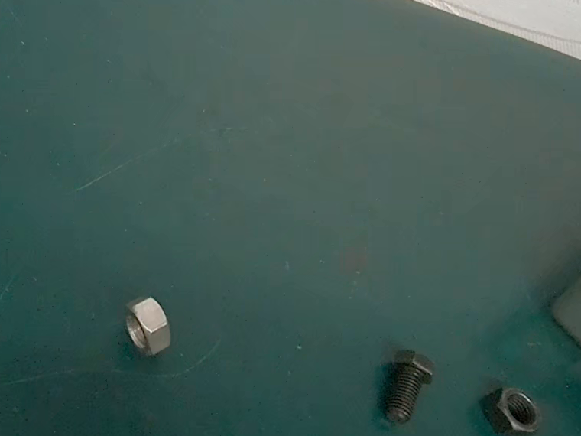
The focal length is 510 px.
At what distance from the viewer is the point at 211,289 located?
27.0 cm

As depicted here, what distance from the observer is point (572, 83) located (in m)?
0.52

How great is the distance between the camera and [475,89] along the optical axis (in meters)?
0.47

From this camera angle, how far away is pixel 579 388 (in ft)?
1.07

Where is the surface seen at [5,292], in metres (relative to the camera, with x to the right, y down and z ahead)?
(-0.137, 0.033, 0.221)

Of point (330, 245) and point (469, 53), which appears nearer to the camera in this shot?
point (330, 245)

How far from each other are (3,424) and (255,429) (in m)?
0.11

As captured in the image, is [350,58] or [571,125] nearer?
[350,58]

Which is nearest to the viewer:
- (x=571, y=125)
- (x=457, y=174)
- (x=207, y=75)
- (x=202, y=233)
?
(x=202, y=233)

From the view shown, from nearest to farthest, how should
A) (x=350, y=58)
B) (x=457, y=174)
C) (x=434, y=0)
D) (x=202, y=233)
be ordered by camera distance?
(x=202, y=233) → (x=457, y=174) → (x=350, y=58) → (x=434, y=0)

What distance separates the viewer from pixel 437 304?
32.3 cm

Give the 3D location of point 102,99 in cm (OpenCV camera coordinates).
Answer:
(-12.1, -7.3, 31.8)

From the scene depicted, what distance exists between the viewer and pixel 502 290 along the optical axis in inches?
13.73

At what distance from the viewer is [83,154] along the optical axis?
286 millimetres

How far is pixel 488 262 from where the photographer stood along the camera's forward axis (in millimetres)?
359

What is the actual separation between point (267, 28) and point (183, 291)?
0.24 meters

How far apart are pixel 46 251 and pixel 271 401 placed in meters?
0.13

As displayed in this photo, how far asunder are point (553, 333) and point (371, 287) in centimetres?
10.8

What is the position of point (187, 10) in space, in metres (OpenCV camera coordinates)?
(-0.082, -0.151, 0.403)

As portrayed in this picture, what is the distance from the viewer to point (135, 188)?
0.943 ft

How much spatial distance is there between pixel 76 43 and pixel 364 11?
0.25m

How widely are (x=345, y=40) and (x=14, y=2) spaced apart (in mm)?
258

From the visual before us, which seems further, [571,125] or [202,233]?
[571,125]
